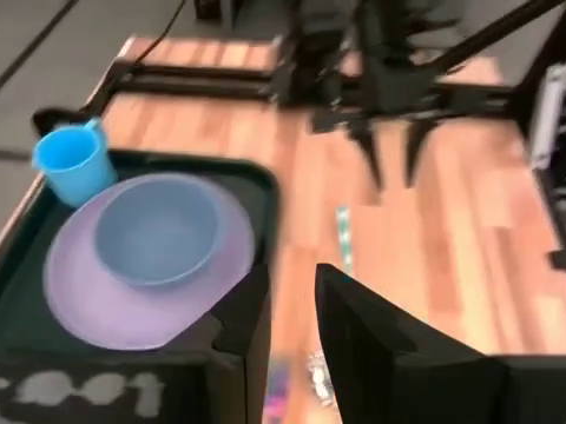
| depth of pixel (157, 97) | 71 centimetres |
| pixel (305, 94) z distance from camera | 68 centimetres |
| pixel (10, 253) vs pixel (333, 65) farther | pixel (333, 65) |
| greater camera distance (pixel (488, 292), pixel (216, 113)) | pixel (216, 113) |
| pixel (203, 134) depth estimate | 66 centimetres |
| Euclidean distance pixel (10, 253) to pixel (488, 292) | 62 centimetres |
